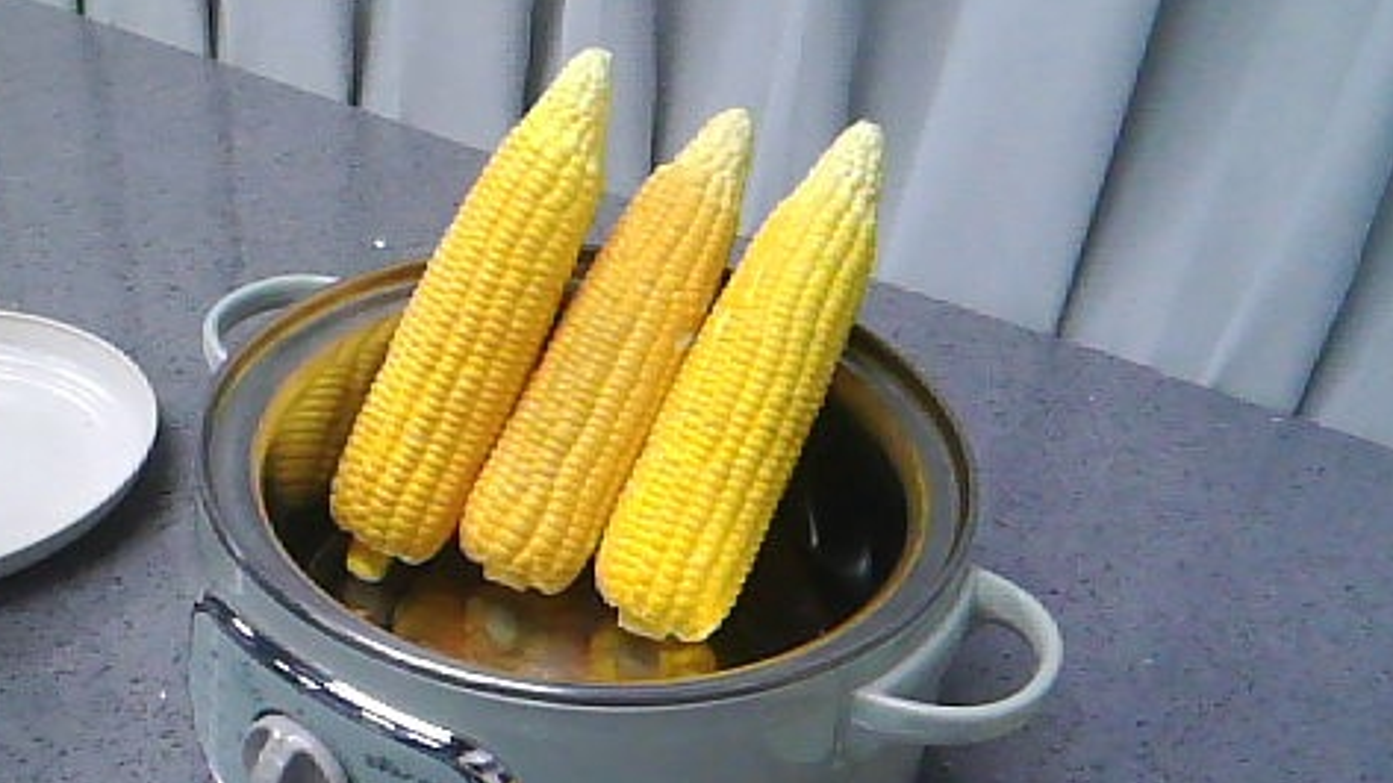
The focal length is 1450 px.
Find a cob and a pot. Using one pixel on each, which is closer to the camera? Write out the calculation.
Cob: pixel (475, 322), depth ≈ 48.1 cm
Pot: pixel (390, 725), depth ≈ 37.4 cm
Comparison: 37.4 < 48.1
Closer to the camera: pot
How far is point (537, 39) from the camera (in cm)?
86.9
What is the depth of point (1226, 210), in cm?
71.4
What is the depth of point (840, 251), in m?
0.472
